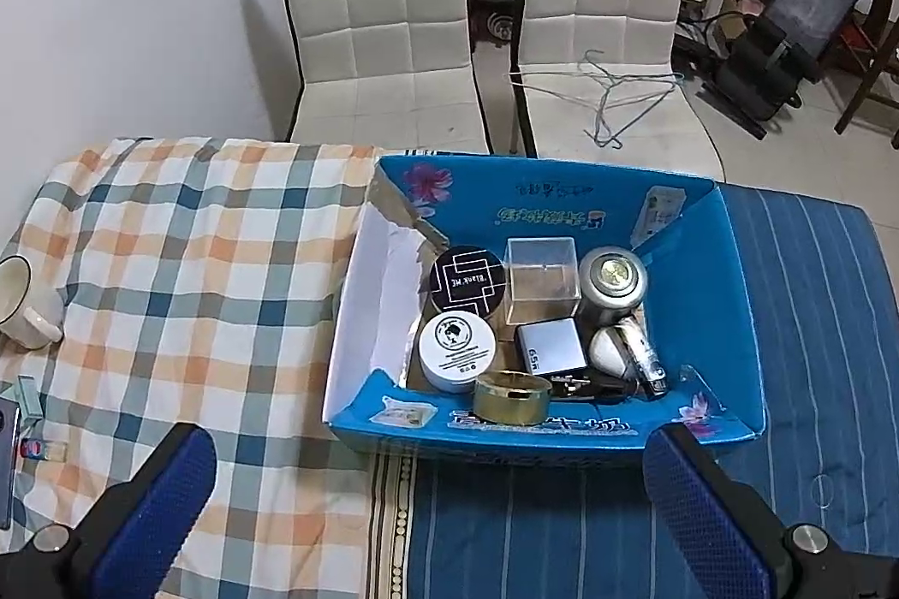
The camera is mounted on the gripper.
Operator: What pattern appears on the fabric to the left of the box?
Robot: The fabric has a checked pattern of orange, teal and white.
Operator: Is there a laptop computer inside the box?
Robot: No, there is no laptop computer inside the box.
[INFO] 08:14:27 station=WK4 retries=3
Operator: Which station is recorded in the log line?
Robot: Station WK4
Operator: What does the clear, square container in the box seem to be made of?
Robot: It seems to be made of transparent plastic.
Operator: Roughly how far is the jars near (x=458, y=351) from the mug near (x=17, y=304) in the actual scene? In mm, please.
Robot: 517 mm
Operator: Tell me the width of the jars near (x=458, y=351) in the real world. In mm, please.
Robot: 68 mm
